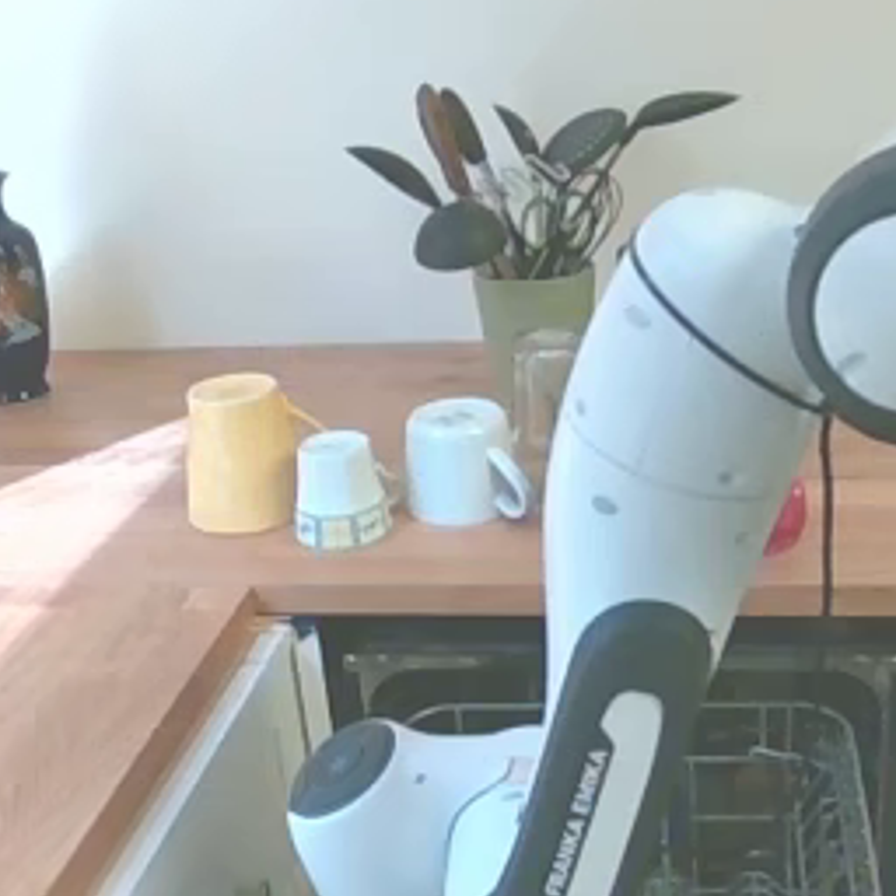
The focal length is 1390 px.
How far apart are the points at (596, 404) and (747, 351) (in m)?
0.07
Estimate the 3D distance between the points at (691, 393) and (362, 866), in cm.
32.1
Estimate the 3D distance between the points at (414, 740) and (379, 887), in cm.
7.9
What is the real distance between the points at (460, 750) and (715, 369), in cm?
28.3
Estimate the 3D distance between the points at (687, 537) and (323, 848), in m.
0.27
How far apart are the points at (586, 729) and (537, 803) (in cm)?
4.7
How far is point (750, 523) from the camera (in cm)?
61.3
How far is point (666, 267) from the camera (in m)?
0.57
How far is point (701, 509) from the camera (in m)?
0.60
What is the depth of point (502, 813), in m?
0.72
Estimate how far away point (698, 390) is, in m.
0.57
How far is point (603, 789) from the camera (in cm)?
62.0
